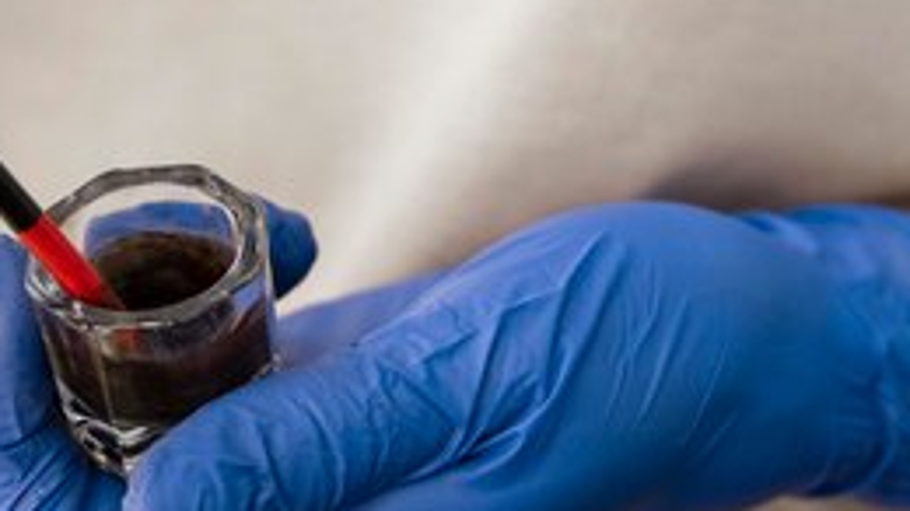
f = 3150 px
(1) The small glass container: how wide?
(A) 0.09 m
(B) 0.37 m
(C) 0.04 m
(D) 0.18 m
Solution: (C)
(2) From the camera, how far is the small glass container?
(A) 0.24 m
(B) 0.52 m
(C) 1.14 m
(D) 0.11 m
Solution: (B)
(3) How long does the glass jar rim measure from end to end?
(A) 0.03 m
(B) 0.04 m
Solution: (B)
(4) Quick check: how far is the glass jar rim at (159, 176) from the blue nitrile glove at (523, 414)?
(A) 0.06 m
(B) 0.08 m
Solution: (B)
